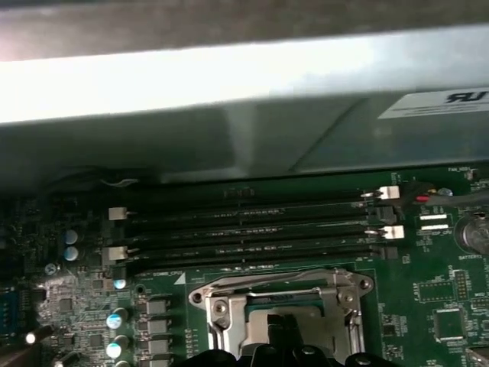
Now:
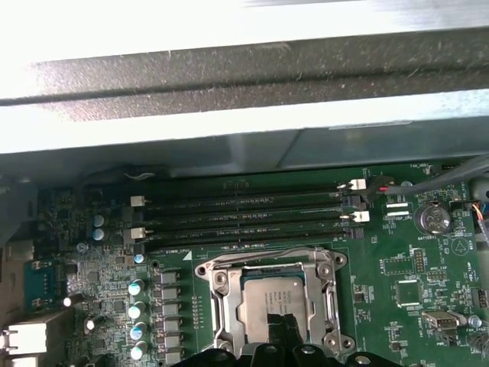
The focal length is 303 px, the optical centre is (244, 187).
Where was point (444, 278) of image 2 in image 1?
out of view
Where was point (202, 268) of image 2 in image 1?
[198, 295]
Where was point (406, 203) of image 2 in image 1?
[445, 215]
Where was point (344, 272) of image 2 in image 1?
[370, 299]
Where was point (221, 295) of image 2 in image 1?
[221, 328]
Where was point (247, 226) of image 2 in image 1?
[253, 243]
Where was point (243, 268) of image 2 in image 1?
[248, 295]
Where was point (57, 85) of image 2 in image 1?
out of view
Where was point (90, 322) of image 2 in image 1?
[58, 363]
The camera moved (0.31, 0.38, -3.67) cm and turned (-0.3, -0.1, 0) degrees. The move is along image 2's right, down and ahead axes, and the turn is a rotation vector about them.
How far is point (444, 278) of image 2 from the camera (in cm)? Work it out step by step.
In image 1: out of view, so can't triangulate
Depth ≈ 20.5 cm
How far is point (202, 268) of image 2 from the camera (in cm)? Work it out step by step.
In image 1: (198, 295)
Lens distortion: small
With the camera's turn undone = (198, 295) rotated by (0.3, 0.1, 0) degrees = (199, 293)
Disparity in y = 293 − 268 = 25 px
Pixels from centre = 293 − 187 = 106 px
Depth = (focal length × move down − pixels from centre × move ahead) / disparity = (303 × 0.38 − 106 × (-3.67)) / 25 = (115.14 − (-389.02)) / 25 = 504.16 / 25 = 20.2 cm
